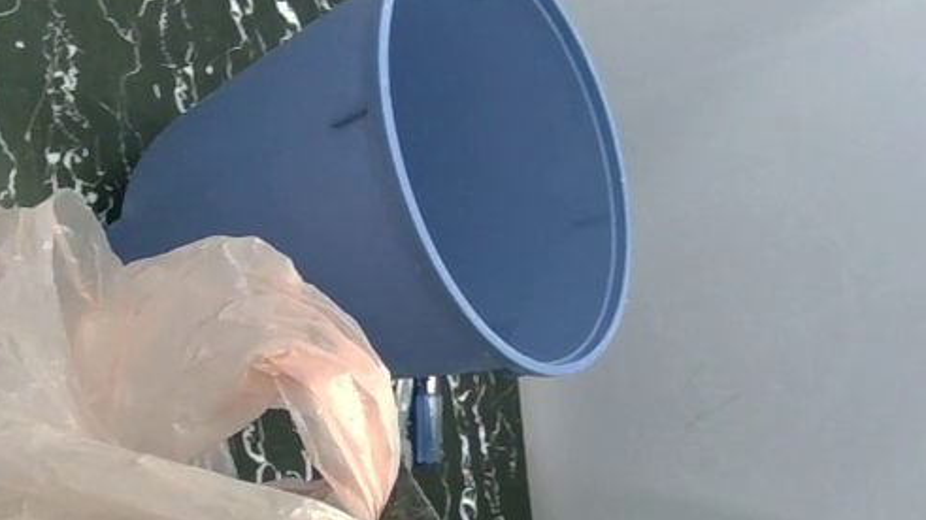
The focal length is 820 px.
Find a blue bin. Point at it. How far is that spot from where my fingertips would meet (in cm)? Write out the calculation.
Where the fingertips would meet: pixel (370, 478), depth: about 14.9 cm
Blue bin: pixel (429, 76), depth: about 54.5 cm
Ahead = object depth - fingertip depth = 54.5 - 14.9 = 39.6 cm
Right of the fingertips: about 3.3 cm
Down from the fingertips: about -22.2 cm
Straight-line distance = sqrt(ahead^2 + right^2 + down^2) = sqrt(39.6^2 + 3.3^2 + (-22.2)^2) = 45.5 cm
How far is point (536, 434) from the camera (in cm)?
93.5
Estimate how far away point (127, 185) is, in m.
0.57
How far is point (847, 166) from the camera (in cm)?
74.2
